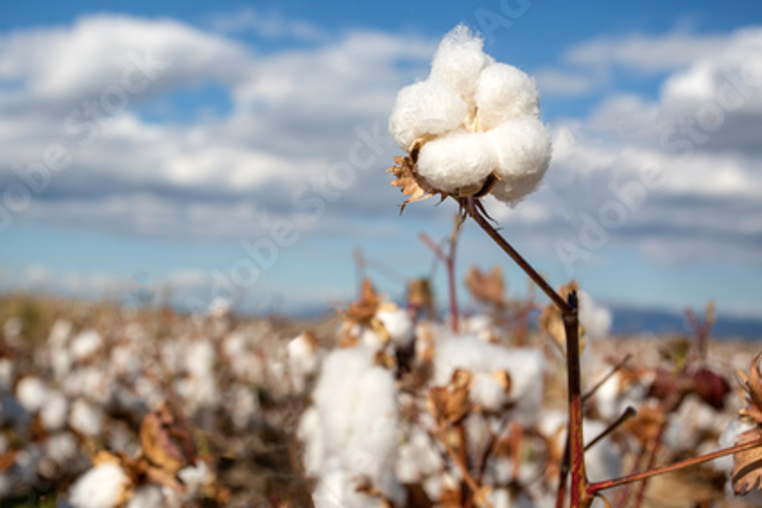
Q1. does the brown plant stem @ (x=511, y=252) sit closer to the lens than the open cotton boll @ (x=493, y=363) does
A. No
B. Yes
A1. B.

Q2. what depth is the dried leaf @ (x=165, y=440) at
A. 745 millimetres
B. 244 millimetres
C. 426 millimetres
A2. A.

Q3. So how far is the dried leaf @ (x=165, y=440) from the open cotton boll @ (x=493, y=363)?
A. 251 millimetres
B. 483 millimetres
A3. A.

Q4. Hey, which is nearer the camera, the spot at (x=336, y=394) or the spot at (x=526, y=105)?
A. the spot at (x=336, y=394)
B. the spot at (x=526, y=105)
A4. B.

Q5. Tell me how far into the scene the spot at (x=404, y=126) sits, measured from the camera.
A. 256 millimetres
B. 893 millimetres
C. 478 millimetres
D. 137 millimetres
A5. C.

